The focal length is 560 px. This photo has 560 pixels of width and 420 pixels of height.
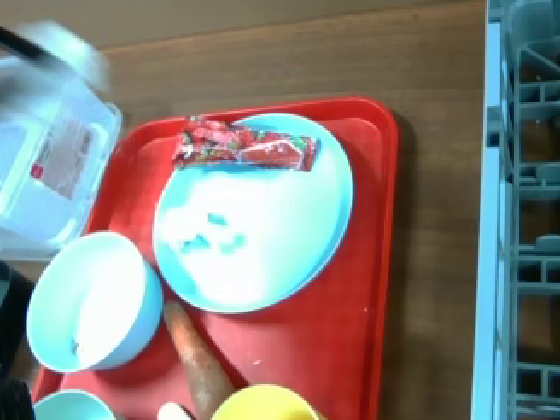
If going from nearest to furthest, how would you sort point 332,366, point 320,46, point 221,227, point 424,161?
point 332,366 → point 424,161 → point 221,227 → point 320,46

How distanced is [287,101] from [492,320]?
0.319 meters

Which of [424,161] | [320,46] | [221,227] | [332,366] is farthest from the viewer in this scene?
[320,46]

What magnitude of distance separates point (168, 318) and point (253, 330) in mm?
72

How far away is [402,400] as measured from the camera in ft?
1.214

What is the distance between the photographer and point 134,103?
24.44 inches

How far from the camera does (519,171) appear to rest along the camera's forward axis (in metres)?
0.382

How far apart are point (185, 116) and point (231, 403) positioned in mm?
334

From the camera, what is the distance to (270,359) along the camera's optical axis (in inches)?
16.52

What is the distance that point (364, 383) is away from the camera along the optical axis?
1.255 ft

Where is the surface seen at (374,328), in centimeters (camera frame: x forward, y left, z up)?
(39.4, -6.8, -8.5)

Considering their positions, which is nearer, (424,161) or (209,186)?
(424,161)

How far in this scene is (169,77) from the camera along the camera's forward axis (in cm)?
61.5

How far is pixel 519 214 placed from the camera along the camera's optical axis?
1.265ft

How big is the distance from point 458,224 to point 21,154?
1.231ft

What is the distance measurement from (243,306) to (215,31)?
332 mm

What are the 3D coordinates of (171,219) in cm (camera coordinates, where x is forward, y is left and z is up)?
(49.8, 9.6, -0.8)

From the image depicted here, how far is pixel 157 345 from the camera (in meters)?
0.466

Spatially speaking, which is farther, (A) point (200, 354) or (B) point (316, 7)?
(B) point (316, 7)

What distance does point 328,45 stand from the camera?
21.30 inches

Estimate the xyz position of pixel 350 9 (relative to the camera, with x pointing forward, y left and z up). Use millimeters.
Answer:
(540, -70, 197)

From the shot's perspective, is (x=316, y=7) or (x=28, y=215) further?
(x=316, y=7)

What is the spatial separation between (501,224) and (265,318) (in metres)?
0.204
